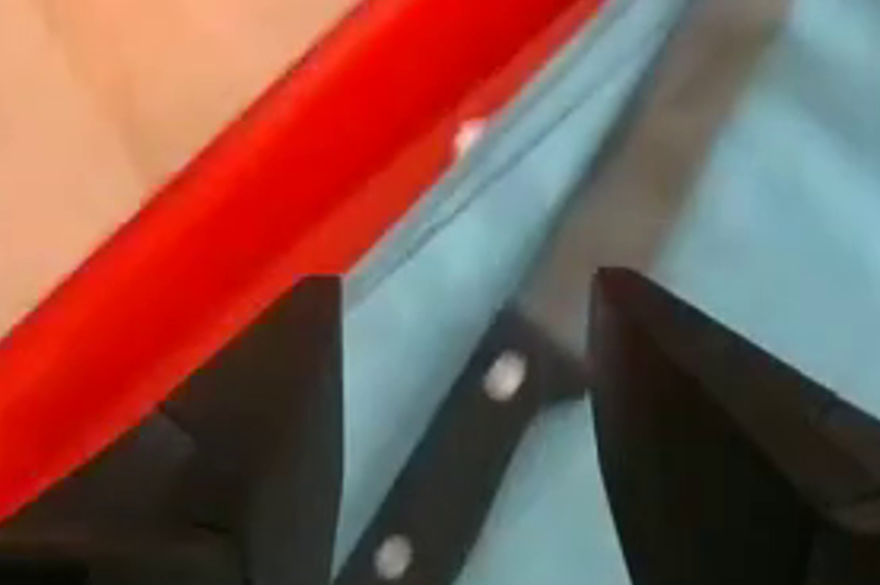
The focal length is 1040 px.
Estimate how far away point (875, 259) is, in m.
0.168
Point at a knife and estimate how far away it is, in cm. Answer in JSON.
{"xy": [522, 370], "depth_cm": 18.9}
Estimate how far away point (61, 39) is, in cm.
25.7
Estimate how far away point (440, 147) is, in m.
0.207
